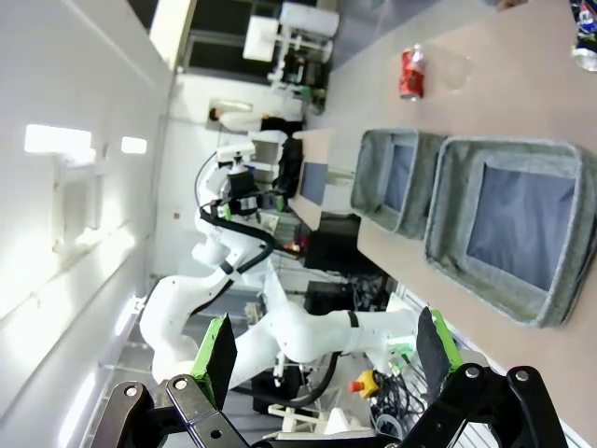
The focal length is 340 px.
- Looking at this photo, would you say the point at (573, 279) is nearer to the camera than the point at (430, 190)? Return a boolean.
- true
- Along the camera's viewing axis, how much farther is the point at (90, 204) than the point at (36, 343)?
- With the point at (36, 343) set to zero depth, the point at (90, 204) sits at 0.96 m.
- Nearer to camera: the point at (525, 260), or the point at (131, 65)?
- Between the point at (525, 260) and the point at (131, 65), the lens is nearest to the point at (525, 260).
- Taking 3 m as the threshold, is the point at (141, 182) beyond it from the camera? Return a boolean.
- true
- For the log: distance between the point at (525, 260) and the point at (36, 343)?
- The direct distance between the point at (525, 260) and the point at (36, 343) works out to 2.64 m.
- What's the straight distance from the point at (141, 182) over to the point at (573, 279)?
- The vector from the point at (141, 182) to the point at (573, 279) has a length of 4.69 m.
